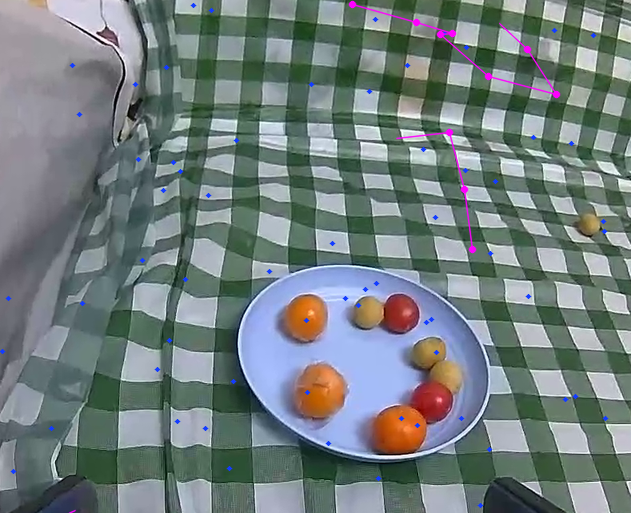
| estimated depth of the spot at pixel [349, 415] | 41.6cm |
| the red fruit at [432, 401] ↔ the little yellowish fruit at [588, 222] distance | 37.3cm |
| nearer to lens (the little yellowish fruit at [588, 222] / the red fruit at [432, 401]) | the red fruit |
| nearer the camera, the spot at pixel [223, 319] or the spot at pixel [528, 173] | the spot at pixel [223, 319] |
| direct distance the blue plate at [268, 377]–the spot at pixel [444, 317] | 16.2cm |
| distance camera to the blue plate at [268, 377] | 42.9cm |
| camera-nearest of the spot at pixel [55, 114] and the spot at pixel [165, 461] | the spot at pixel [165, 461] |
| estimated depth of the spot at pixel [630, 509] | 37.8cm |
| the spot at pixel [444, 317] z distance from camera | 49.4cm |
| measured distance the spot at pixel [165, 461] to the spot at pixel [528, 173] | 58.0cm |
